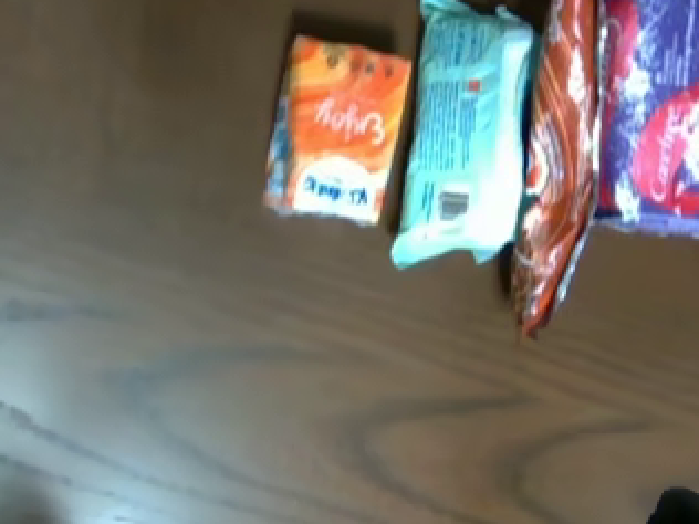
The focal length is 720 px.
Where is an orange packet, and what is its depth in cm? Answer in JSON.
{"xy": [343, 82], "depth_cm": 30.8}
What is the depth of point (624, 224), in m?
0.33
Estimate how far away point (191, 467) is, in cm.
35.2
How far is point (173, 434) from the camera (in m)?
0.35
